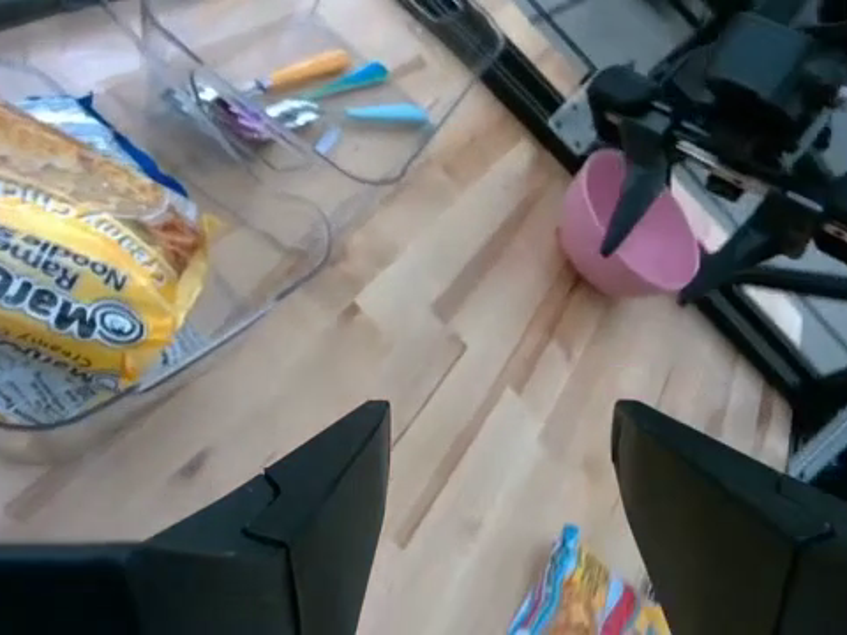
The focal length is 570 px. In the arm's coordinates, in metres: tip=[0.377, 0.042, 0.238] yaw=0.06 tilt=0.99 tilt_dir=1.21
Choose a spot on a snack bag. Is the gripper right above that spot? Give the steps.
Snack bag: at (48, 246)
Spot straight below the gripper: (224, 563)
Gap right in the picture ≈ -0.106 m
Gap up in the picture ≈ 0.100 m
Picture right, in the arm's axes = (cos(yaw), sin(yaw)) = (cos(0.06), sin(0.06)) = (0.998, 0.060)
Picture up, in the arm's axes = (-sin(yaw), cos(yaw)) = (-0.060, 0.998)
Move = gap right × picture right + gap up × picture up = -0.106 × (0.998, 0.060) + 0.100 × (-0.060, 0.998) = (-0.112, 0.093) m
Target = tip + move = (0.377, 0.042) + (-0.112, 0.093) = (0.265, 0.135) m
Length of the move = √((-0.112)² + 0.093²) = 0.146 m
Lined up (within 0.02 m)? 0.146 ≥ 0.02, so no
